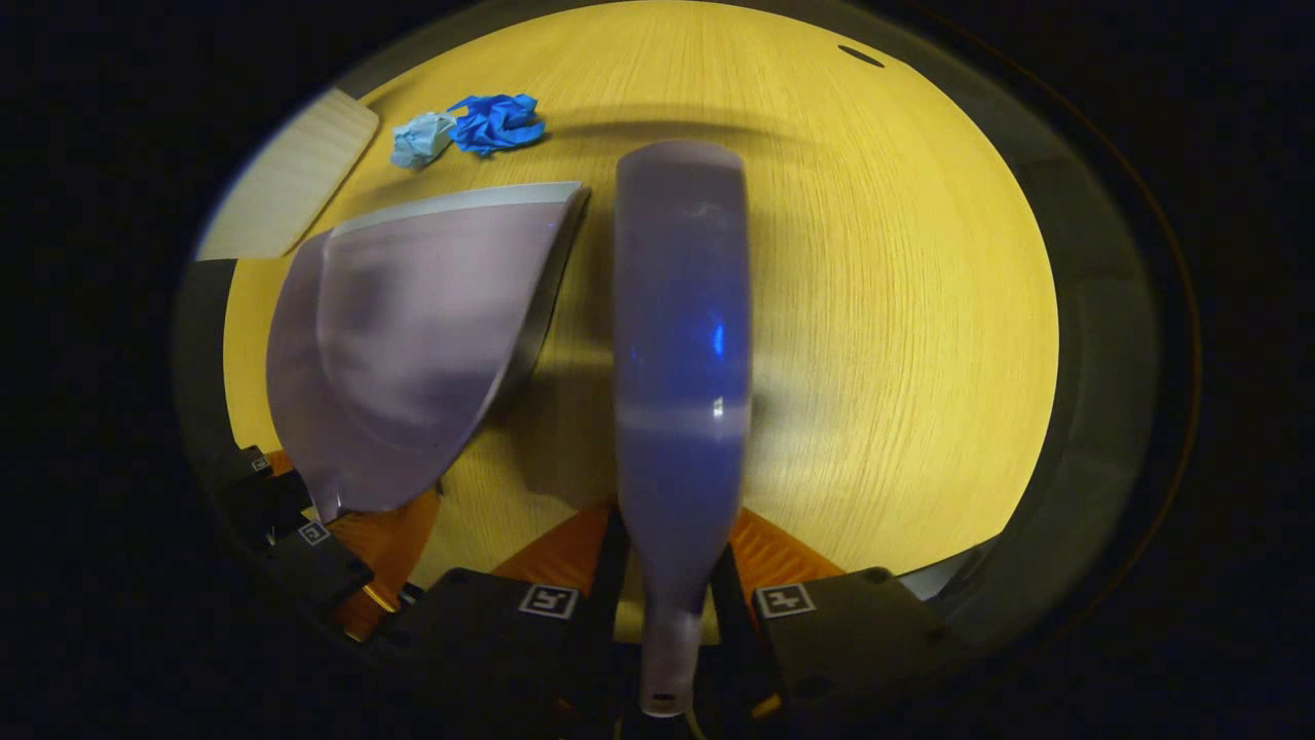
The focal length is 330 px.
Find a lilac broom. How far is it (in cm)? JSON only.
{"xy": [678, 339], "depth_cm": 7.8}
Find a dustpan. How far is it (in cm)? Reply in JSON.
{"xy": [411, 329], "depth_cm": 12.3}
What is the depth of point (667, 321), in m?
0.078
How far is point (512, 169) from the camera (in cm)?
11.4
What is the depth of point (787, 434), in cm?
12.8
